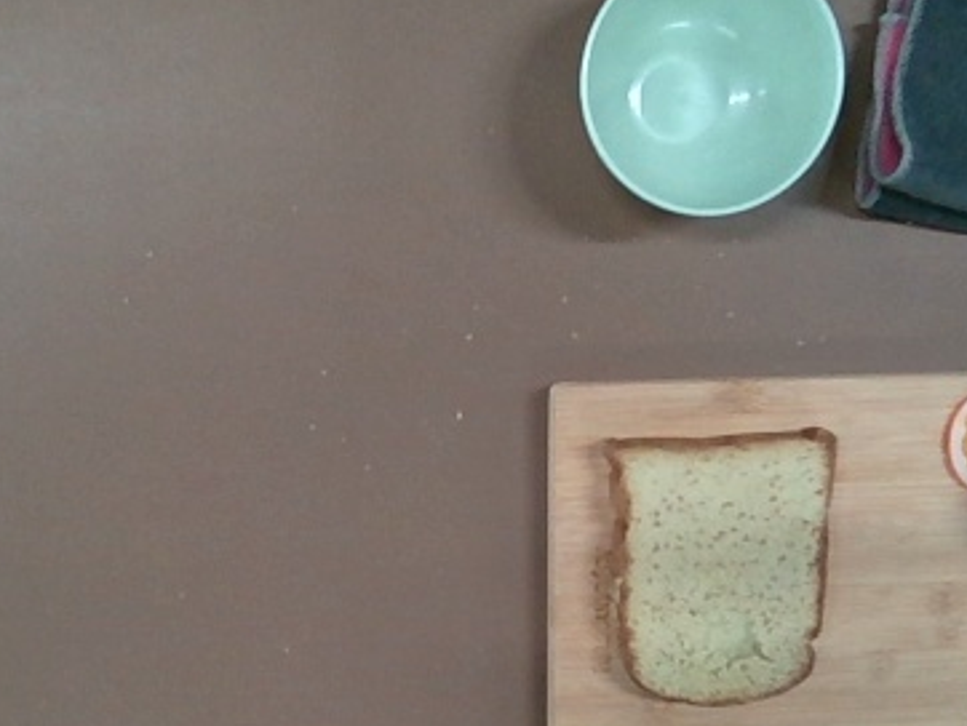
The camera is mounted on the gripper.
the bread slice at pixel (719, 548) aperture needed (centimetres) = 10.8
